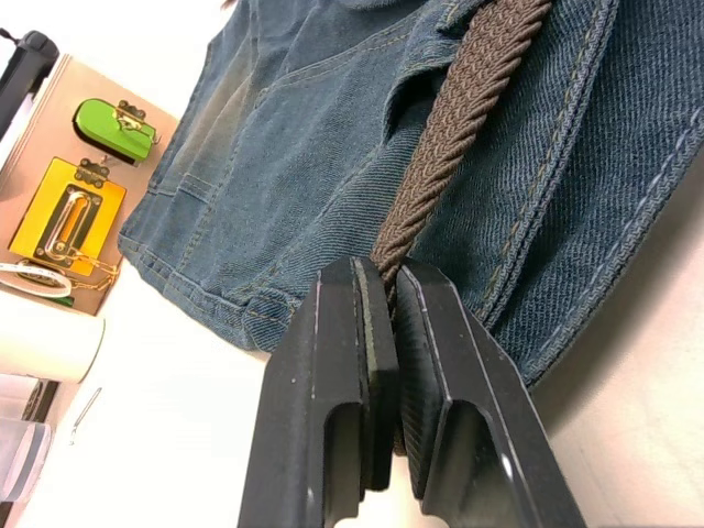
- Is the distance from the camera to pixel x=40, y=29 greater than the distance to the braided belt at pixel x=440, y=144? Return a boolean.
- true
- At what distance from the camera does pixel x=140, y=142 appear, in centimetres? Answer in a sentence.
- In camera coordinates, pixel x=140, y=142 has a depth of 53.7 centimetres.
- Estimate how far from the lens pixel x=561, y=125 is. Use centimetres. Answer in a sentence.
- Seen from the camera, pixel x=561, y=125 lies at a depth of 9.0 centimetres.
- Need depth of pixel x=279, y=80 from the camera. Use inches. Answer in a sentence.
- Looking through the camera, pixel x=279, y=80 is about 10.1 inches away.
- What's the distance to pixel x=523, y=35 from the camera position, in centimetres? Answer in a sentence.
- The depth of pixel x=523, y=35 is 9.2 centimetres.
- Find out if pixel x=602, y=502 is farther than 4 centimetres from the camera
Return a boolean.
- true
